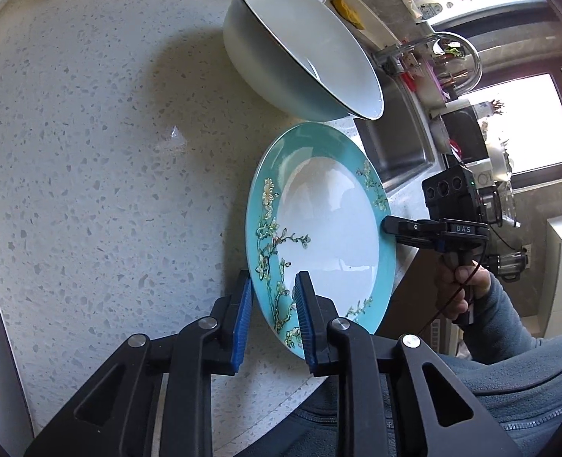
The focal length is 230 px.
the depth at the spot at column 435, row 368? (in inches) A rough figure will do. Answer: Approximately 2 in
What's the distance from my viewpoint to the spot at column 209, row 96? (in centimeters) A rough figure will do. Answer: Approximately 14 cm
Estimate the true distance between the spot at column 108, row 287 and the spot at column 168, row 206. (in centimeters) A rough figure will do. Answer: Approximately 5 cm
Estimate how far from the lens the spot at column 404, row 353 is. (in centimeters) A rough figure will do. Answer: Approximately 6 cm
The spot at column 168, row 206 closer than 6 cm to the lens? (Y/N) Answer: N
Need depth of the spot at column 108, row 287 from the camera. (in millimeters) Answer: Approximately 91 mm
